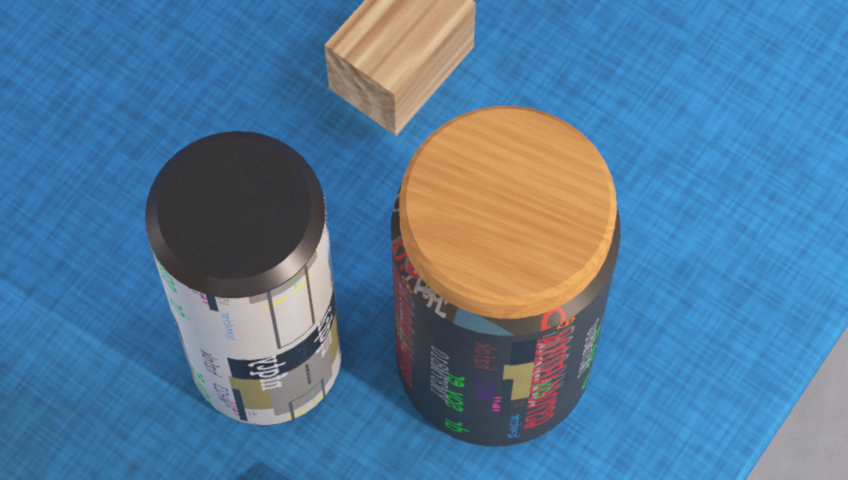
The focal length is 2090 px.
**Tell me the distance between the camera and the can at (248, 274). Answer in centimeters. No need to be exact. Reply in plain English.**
60 cm, roughly.

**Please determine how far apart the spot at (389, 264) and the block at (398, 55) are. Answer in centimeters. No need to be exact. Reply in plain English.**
About 7 cm, straight-line.

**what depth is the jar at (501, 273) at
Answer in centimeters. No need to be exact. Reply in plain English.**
It's roughly 59 cm from the lens.

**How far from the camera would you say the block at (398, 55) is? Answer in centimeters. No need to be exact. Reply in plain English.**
Roughly 74 cm.

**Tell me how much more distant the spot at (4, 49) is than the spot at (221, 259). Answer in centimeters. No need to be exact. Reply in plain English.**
About 18 cm further away.

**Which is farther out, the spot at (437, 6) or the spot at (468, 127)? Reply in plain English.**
Looks like the spot at (437, 6).

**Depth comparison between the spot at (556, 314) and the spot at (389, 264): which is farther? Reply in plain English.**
The spot at (389, 264) lies farther out.

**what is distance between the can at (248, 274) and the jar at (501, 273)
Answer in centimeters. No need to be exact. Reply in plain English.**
Estimated: 7 cm.

